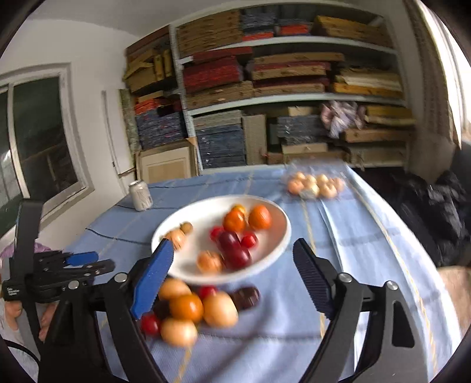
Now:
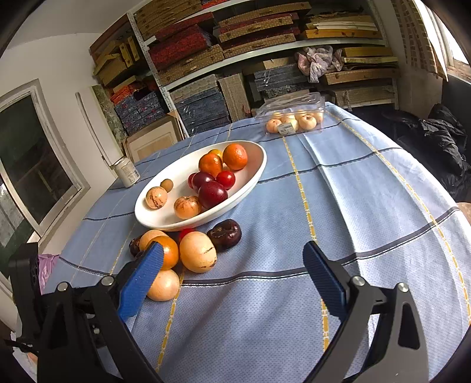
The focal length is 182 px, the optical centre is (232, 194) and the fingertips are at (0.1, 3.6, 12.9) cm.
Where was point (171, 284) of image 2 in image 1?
[191, 335]
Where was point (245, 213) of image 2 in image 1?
[264, 278]
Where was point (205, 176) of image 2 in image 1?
[231, 236]
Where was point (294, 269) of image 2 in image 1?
[302, 335]
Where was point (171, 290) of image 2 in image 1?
[190, 340]
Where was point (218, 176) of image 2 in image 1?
[244, 238]
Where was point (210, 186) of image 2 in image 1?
[235, 248]
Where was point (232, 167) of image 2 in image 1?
[256, 229]
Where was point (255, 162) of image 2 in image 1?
[278, 230]
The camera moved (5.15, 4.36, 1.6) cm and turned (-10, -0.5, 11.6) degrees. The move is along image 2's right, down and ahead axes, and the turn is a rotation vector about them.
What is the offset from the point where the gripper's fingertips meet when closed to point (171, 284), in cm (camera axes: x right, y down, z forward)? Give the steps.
Match in image 1: (191, 335)
Lens distortion: too large to triangulate
Estimated depth ≈ 17.1 cm
Right of the camera ≈ -6.6 cm
Down from the camera ≈ 9.9 cm
Offset = (right, down, depth) − fingertips = (-6.6, 9.9, 17.1) − (0.1, 3.6, 12.9) = (-6.7, 6.3, 4.2) cm
Between the fingers? no
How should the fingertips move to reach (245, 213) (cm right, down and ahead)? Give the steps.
Match in image 1: (264, 278)
Lens distortion: too large to triangulate
Estimated depth ≈ 24.9 cm
Right of the camera = (x − centre x) × depth / focal length = (245 − 232) × 24.9 / 182 = 1.8 cm
Down from the camera = (y − centre y) × depth / focal length = (213 − 194) × 24.9 / 182 = 2.6 cm
Offset = (right, down, depth) − fingertips = (1.8, 2.6, 24.9) − (0.1, 3.6, 12.9) = (1.7, -1.0, 12.0) cm
Between the fingers? no
